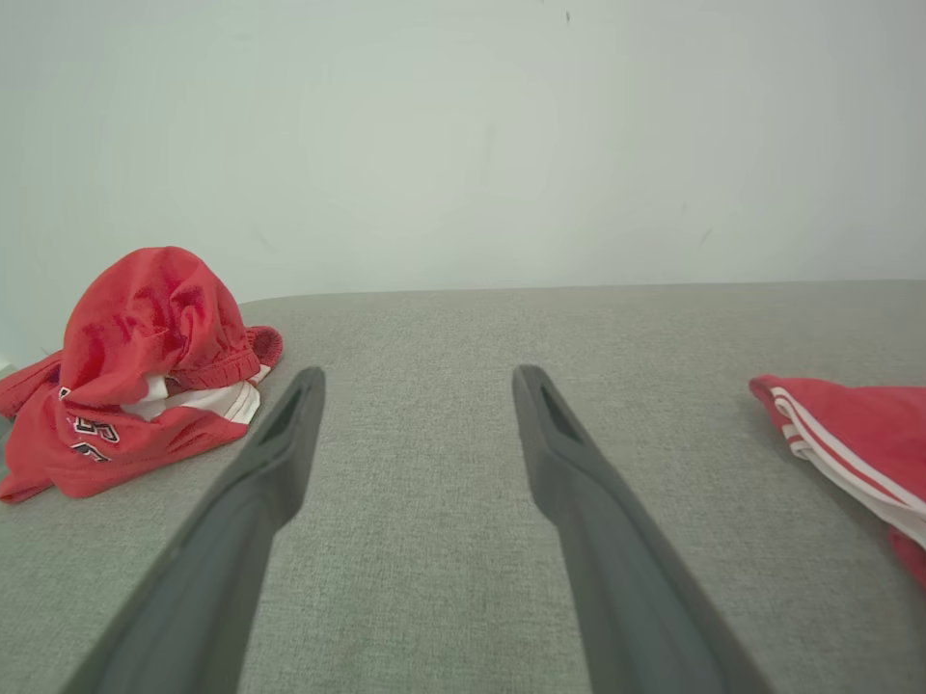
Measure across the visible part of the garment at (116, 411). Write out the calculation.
Physical span ≈ 17.9 cm
Edge pixels: (38, 493), (230, 294)
Apparent span = √((230 - 38)² + (493 - 294)²) = 277 px
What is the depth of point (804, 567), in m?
0.194
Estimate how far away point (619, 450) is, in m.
0.256
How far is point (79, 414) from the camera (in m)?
0.252
